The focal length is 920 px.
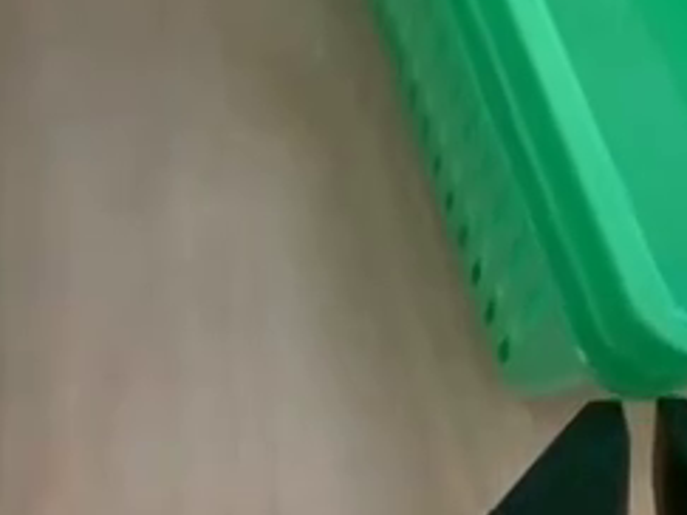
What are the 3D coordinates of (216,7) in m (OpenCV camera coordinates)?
(-0.022, -0.046, 0.179)

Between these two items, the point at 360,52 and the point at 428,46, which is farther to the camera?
the point at 360,52

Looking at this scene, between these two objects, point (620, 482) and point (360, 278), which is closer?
point (620, 482)

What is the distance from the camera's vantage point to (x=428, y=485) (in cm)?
14.8

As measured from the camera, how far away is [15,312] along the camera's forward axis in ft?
0.496

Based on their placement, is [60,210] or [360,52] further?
[360,52]

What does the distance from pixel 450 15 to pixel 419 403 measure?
64 mm

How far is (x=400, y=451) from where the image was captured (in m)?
0.150

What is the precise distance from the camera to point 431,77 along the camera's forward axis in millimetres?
148

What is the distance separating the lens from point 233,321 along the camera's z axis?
155mm

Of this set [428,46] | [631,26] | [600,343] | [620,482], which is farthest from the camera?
[631,26]

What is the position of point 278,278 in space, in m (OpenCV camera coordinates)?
(-0.010, 0.004, 0.159)

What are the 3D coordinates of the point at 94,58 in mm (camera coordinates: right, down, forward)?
(-41, -34, 171)

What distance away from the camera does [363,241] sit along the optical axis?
0.537 ft

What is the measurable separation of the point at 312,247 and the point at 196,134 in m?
0.028

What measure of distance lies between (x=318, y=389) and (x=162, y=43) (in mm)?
68

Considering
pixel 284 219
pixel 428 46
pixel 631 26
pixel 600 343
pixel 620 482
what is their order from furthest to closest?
pixel 631 26 → pixel 284 219 → pixel 428 46 → pixel 600 343 → pixel 620 482

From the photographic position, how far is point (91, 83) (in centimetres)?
16.9

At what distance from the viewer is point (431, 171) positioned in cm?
16.7

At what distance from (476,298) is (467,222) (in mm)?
15

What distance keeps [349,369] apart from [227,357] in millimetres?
19

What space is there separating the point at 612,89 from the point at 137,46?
0.088 m

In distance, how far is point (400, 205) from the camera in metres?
0.168
